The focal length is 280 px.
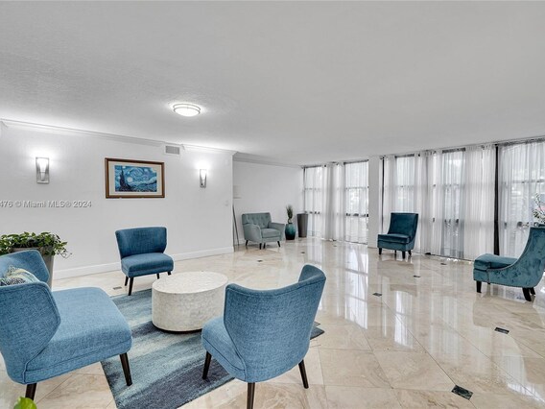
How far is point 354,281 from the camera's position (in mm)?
4622

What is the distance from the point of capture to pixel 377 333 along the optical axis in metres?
2.88

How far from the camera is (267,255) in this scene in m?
6.68

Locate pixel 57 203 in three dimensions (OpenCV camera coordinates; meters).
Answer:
(-3.59, -0.02, 4.67)

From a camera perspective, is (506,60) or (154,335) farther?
(154,335)

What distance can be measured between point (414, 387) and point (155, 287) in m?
2.52

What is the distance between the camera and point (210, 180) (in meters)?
6.60

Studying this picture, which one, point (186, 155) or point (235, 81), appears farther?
point (186, 155)

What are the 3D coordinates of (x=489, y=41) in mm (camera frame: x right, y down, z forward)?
(1613, -1206, 2046)

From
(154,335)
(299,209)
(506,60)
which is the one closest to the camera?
(506,60)

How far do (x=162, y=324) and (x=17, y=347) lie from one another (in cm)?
136

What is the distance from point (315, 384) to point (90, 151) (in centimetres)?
512

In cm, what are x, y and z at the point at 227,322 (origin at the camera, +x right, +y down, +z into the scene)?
(-27, 71, 167)

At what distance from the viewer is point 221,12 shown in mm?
1749

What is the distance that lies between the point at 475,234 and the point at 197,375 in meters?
6.37

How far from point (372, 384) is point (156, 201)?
5.04 m

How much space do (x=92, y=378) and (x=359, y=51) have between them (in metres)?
3.31

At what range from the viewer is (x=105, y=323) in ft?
6.61

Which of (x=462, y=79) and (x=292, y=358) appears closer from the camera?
(x=292, y=358)

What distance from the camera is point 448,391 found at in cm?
203

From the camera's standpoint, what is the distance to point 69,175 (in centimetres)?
478

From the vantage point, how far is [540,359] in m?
2.41

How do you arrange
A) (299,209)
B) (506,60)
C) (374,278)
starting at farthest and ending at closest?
(299,209) → (374,278) → (506,60)
